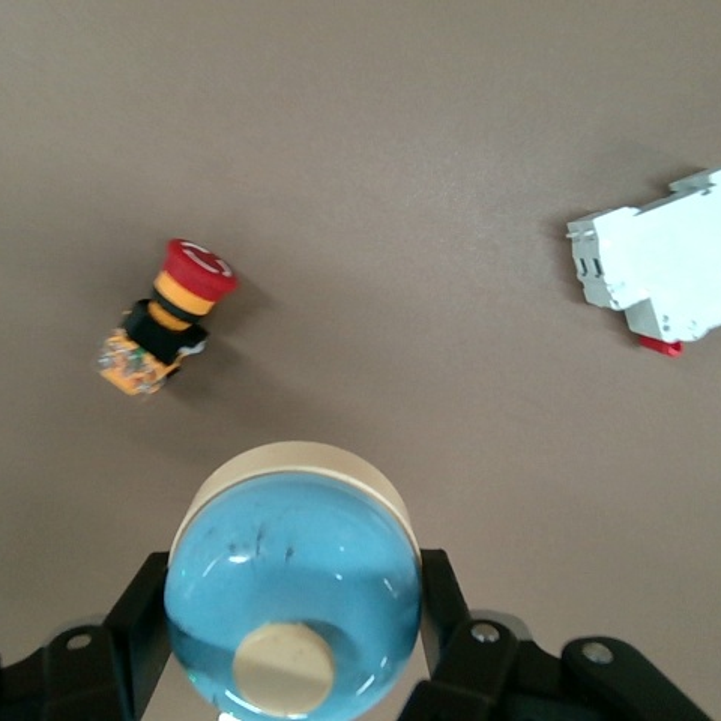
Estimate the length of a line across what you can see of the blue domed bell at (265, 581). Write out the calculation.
Real size ~ 5.7 cm
Edges: (165, 581), (421, 581)
Apparent size = 421 - 165 = 256 px
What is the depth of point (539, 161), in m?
0.286
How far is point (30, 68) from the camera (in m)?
0.288
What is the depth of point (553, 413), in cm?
30.9
